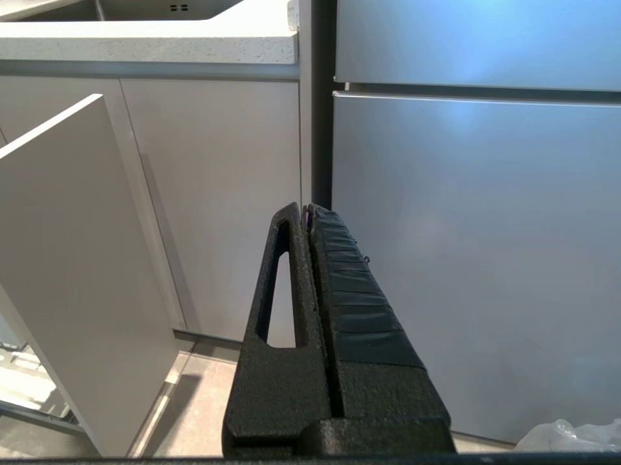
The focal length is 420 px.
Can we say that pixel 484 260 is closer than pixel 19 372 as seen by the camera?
Yes

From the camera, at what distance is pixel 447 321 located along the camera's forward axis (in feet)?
2.31

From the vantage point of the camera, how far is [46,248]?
21.27 inches

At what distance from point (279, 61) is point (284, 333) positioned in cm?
59.1

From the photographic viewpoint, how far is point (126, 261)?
729mm

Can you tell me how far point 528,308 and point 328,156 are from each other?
1.253ft

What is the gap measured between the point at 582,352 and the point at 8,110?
3.553 ft

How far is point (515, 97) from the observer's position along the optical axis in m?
0.49

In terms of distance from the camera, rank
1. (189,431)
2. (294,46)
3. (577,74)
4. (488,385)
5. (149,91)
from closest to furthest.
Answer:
(577,74) < (294,46) < (149,91) < (488,385) < (189,431)

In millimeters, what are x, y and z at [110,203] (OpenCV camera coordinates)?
(-332, -47, 666)

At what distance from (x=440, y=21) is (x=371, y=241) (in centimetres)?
30.4

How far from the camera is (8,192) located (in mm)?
470

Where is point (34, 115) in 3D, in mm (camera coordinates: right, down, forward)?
(-513, -218, 730)

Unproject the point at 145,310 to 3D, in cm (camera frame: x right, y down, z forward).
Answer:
(-33.2, 16.0, 81.4)

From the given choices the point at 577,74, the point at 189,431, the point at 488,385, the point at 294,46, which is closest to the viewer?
the point at 577,74

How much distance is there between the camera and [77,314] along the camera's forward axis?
0.61 meters

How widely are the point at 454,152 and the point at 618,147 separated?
17.1 cm

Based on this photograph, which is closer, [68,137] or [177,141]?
[68,137]

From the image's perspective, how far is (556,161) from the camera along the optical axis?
1.695ft

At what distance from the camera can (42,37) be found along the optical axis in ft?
2.08

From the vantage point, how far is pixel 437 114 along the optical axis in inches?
20.10

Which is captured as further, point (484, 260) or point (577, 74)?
point (484, 260)

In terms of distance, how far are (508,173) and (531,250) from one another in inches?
5.01
